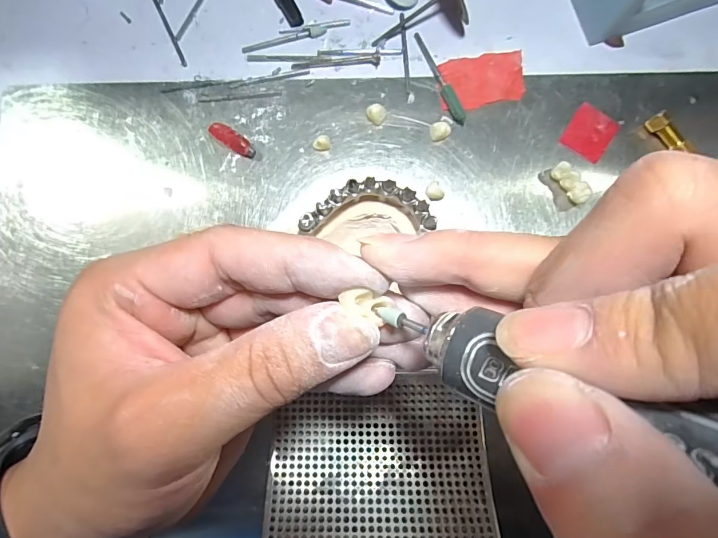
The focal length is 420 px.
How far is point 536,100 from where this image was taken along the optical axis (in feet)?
0.730

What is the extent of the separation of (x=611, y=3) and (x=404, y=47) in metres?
0.099

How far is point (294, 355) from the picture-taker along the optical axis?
0.107 metres

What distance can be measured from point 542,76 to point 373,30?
0.091m

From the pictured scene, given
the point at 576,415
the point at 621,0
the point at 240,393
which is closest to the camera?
the point at 576,415

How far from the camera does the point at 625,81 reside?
22.5 centimetres

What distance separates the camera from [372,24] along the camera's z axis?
0.227m

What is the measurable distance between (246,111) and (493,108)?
12.9 centimetres

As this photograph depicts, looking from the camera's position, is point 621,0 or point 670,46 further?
point 670,46

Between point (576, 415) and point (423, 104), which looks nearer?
point (576, 415)

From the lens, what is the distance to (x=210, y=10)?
0.228 m

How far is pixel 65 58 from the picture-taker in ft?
0.729

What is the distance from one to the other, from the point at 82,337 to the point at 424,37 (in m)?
0.212

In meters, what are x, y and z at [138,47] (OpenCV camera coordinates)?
(-0.119, -0.119, 0.223)

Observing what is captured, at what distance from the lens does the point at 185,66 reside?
22.4cm

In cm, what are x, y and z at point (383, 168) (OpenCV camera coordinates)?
(1.2, -5.2, 21.8)

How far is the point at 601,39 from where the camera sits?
225 millimetres

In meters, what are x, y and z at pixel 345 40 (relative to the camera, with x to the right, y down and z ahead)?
(-0.008, -0.121, 0.226)

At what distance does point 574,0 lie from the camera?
0.229m

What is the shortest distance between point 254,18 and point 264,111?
0.175 ft

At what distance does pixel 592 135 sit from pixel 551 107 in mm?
25

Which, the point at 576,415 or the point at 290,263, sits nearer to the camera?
the point at 576,415

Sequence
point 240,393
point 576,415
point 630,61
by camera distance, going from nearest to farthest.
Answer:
point 576,415 < point 240,393 < point 630,61
